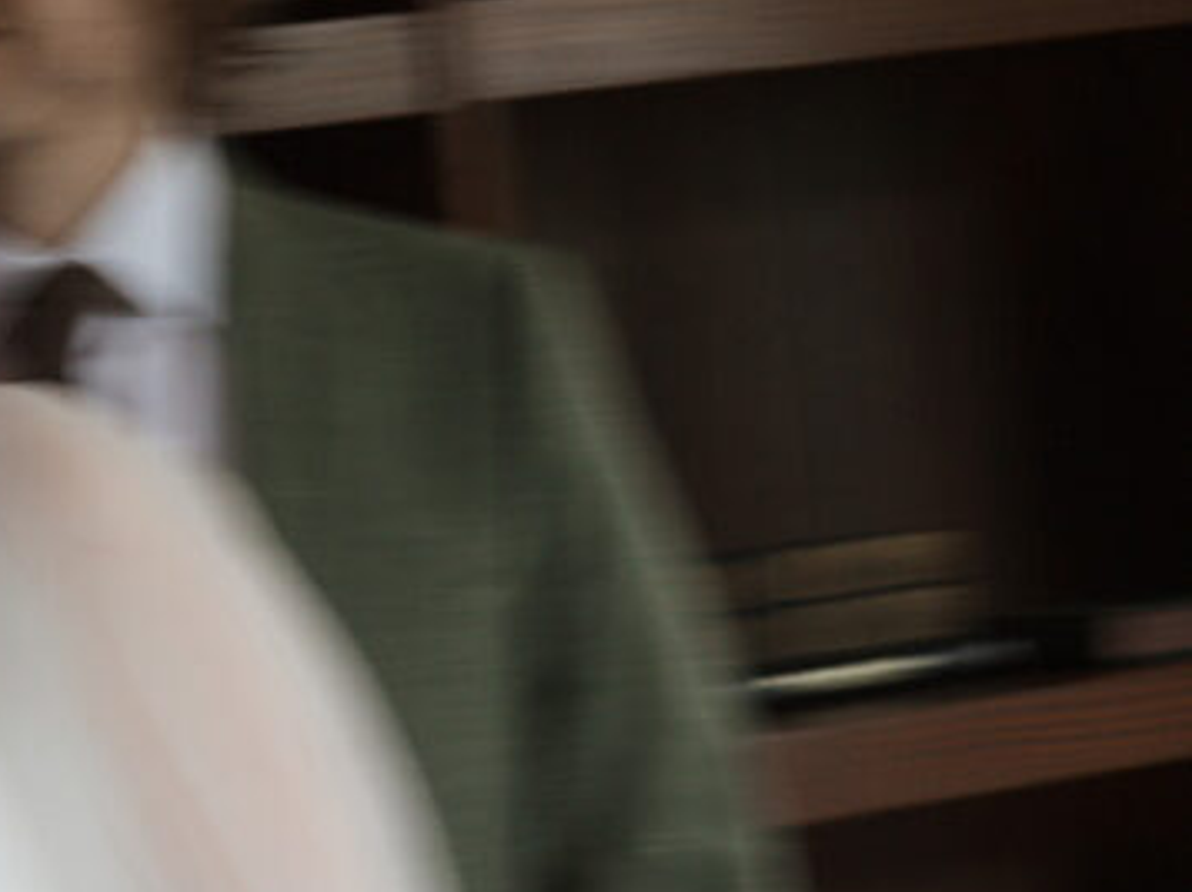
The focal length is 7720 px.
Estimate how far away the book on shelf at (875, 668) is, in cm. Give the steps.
Edges: (752, 693), (1036, 651)
Physical size ~ 12.4 cm
Apparent size = sqrt((1036 - 752)**2 + (693 - 651)**2) = 287 px
Depth = focal length * physical size / apparent size = 7720 * 12.4 / 287 = 333.5 cm
